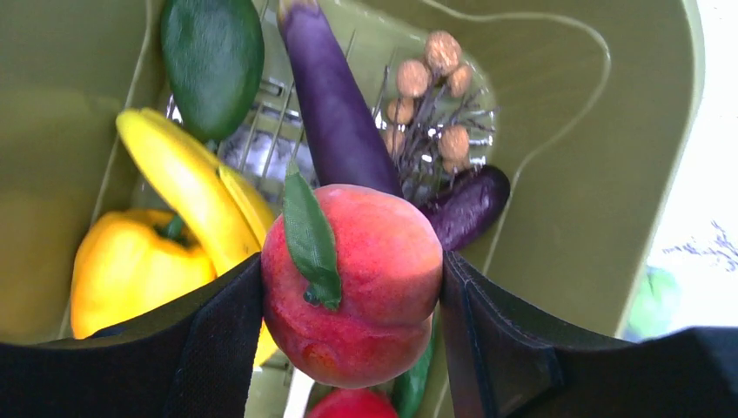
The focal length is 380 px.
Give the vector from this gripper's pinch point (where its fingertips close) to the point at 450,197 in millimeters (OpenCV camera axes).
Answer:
(61, -30, 109)

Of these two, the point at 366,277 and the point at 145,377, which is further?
the point at 366,277

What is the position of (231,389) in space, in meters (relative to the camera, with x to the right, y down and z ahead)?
(-0.039, 0.049, 0.103)

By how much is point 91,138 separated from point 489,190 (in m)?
0.234

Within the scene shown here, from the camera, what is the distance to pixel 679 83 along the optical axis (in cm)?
17.2

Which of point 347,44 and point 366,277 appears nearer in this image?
point 366,277

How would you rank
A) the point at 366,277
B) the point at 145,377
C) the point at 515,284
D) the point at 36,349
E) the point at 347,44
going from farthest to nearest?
1. the point at 347,44
2. the point at 515,284
3. the point at 366,277
4. the point at 145,377
5. the point at 36,349

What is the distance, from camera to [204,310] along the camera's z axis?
0.088 m

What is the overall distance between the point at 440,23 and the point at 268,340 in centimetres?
23.7

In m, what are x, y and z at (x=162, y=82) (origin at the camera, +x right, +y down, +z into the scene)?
(-0.130, -0.082, 0.232)

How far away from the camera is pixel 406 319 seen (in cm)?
12.1

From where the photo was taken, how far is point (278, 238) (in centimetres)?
12.7

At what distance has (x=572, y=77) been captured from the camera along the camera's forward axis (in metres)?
0.228

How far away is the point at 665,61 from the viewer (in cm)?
17.6

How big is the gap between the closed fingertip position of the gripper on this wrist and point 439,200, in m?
0.126

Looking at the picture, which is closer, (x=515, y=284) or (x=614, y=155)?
(x=614, y=155)

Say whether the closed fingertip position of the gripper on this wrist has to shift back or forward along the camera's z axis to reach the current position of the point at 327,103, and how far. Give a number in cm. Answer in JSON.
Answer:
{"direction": "forward", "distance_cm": 6.2}

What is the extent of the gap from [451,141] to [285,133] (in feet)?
0.385

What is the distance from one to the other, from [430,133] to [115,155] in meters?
0.203

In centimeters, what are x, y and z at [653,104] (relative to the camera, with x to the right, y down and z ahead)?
(13.7, -5.3, 18.2)

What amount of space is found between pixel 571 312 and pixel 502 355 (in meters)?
0.149

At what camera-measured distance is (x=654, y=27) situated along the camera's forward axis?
0.177 meters

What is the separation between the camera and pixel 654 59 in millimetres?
180

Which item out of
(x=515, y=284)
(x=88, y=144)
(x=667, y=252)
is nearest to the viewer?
(x=88, y=144)

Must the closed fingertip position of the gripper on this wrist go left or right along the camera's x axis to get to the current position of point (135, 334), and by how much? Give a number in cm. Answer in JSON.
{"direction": "left", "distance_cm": 3.8}

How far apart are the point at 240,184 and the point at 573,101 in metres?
0.206

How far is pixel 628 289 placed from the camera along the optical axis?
177mm
